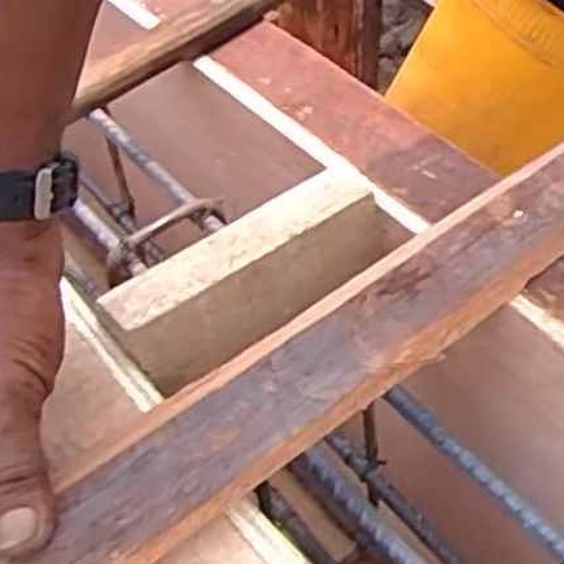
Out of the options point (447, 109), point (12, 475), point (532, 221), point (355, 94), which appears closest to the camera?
point (12, 475)

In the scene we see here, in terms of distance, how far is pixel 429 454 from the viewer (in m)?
0.591

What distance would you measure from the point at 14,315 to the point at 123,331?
0.098 metres

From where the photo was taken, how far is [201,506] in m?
0.337

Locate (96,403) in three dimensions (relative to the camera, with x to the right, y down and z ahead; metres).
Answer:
(-0.082, 0.054, 0.394)

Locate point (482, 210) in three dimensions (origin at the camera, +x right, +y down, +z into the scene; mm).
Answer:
(101, -36, 428)

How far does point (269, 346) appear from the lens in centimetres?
38.9

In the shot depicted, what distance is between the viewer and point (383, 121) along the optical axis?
0.511 meters

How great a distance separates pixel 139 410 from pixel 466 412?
0.198 meters

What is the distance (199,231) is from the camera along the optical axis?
543 mm

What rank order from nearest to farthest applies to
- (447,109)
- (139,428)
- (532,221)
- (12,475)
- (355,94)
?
(12,475) < (139,428) < (532,221) < (355,94) < (447,109)

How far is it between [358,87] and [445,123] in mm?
179

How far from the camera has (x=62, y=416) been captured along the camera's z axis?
391 mm

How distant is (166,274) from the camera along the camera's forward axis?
1.413 feet

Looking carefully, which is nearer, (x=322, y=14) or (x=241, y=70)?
(x=241, y=70)

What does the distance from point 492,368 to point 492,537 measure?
0.173m

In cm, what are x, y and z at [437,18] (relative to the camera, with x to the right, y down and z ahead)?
(12.1, -20.5, 65.9)

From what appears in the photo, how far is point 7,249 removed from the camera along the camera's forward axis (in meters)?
0.328

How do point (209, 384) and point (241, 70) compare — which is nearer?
point (209, 384)

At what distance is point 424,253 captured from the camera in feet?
1.351

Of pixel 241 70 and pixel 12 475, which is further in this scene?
pixel 241 70

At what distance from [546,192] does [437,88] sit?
0.861 feet

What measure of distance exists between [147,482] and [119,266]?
19.8 cm
